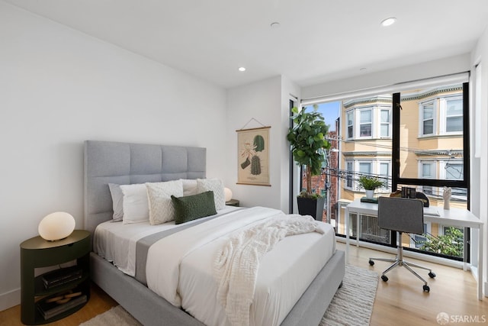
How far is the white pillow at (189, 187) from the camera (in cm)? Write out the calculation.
Opposite edges: (189, 179), (189, 195)
Physical size ≈ 21.3 cm
Size in pixels = 195 − 179 = 16 px
Focal length ≈ 220 px
Distance from the camera = focal length × physical size / size in pixels = 220 × 21.3 / 16 = 292.9 cm
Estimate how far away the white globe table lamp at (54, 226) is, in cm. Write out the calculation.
Opposite edges: (38, 226), (75, 226)
Physical size ≈ 32.7 cm
Size in pixels = 75 − 38 = 37 px
Distance from the camera = focal length × physical size / size in pixels = 220 × 32.7 / 37 = 194.4 cm
